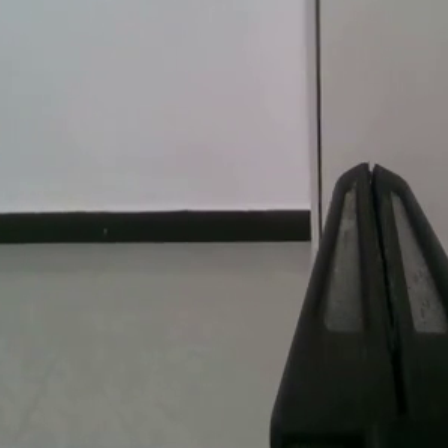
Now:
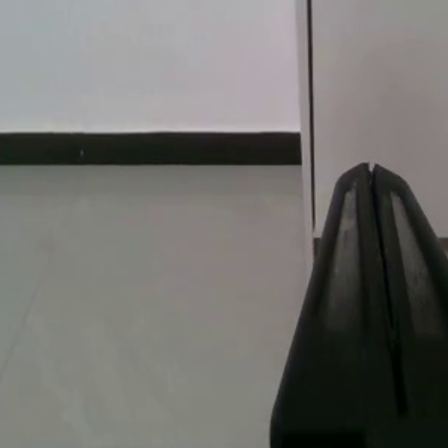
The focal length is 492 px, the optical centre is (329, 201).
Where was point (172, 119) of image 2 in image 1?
[191, 198]
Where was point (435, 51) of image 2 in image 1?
[425, 125]
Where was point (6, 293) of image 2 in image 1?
[28, 361]
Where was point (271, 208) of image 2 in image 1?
[281, 278]
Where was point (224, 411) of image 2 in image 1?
out of view
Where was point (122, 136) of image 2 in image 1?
[145, 213]
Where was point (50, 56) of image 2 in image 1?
[88, 142]
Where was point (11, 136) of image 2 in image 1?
[43, 214]
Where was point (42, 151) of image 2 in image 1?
[70, 228]
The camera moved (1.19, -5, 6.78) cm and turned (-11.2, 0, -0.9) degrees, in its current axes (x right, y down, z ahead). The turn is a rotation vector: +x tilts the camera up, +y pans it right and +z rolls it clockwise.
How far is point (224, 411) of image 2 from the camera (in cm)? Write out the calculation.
In image 1: out of view, so can't triangulate
Estimated depth: about 67.0 cm
